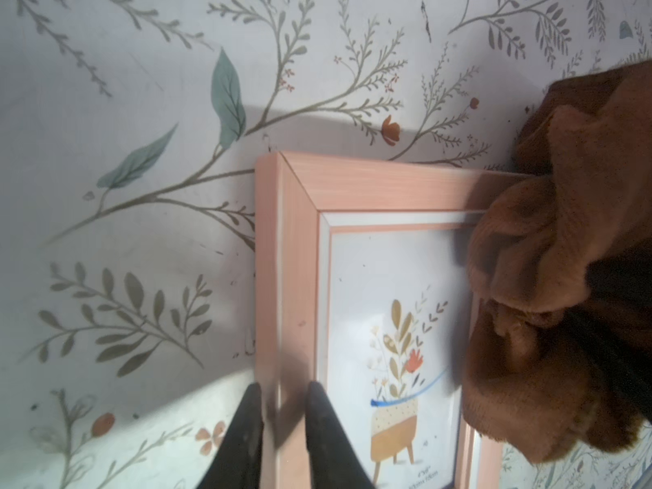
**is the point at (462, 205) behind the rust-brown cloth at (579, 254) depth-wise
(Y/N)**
Y

